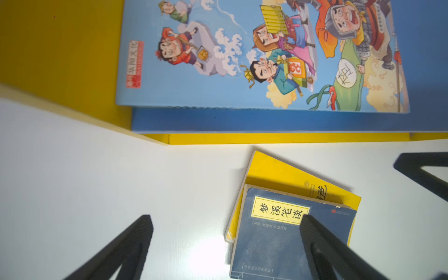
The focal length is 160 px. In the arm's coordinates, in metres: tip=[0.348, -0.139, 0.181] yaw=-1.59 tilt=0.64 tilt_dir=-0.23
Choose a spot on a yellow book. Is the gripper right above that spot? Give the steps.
Yellow book: at (271, 174)
Going straight down, the gripper lands at: (209, 183)
Offset right in the picture ≈ 0.105 m
Offset up in the picture ≈ 0.014 m
Picture right, in the arm's axes = (cos(yaw), sin(yaw)) = (cos(-1.59), sin(-1.59)) = (-0.019, -1.000)
Picture up, in the arm's axes = (-sin(yaw), cos(yaw)) = (1.000, -0.019)
Move = offset right · picture right + offset up · picture up = 0.105 · (-0.019, -1.000) + 0.014 · (1.000, -0.019) = (0.012, -0.105) m
New position = tip + move = (0.348, -0.139) + (0.012, -0.105) = (0.360, -0.244) m
Length of the move = √(0.012² + (-0.105)²) = 0.106 m
Lined up (within 0.02 m)? 0.106 ≥ 0.02, so no
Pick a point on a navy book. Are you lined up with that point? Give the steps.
Navy book: at (268, 256)
Going straight down, the gripper lands at: (209, 183)
Offset right in the picture ≈ 0.090 m
Offset up in the picture ≈ -0.102 m
Picture right, in the arm's axes = (cos(yaw), sin(yaw)) = (cos(-1.59), sin(-1.59)) = (-0.019, -1.000)
Picture up, in the arm's axes = (-sin(yaw), cos(yaw)) = (1.000, -0.019)
Move = offset right · picture right + offset up · picture up = 0.090 · (-0.019, -1.000) + (-0.102) · (1.000, -0.019) = (-0.104, -0.088) m
New position = tip + move = (0.348, -0.139) + (-0.104, -0.088) = (0.244, -0.227) m
Length of the move = √((-0.104)² + (-0.088)²) = 0.136 m
Lined up (within 0.02 m)? 0.136 ≥ 0.02, so no
